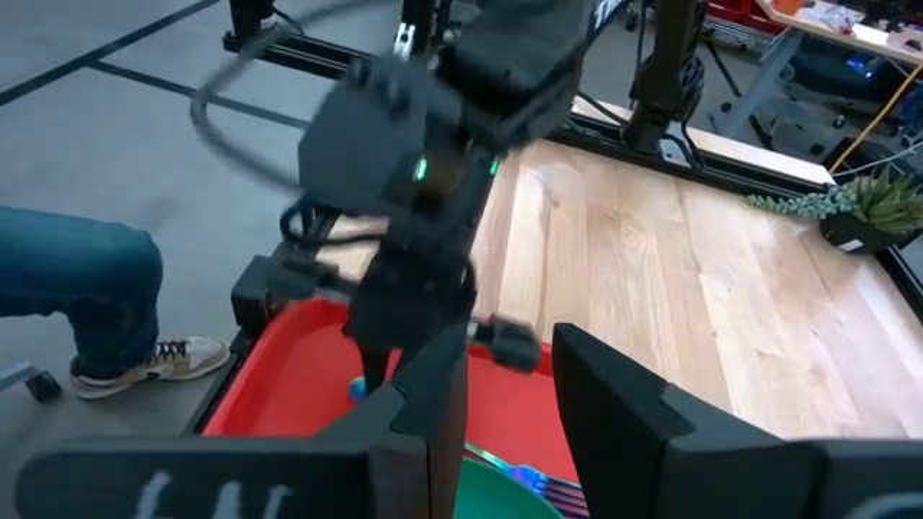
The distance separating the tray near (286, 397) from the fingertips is 290 mm.
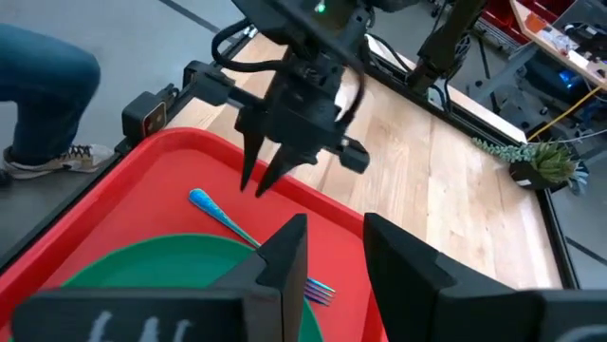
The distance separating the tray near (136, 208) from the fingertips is 292 mm.
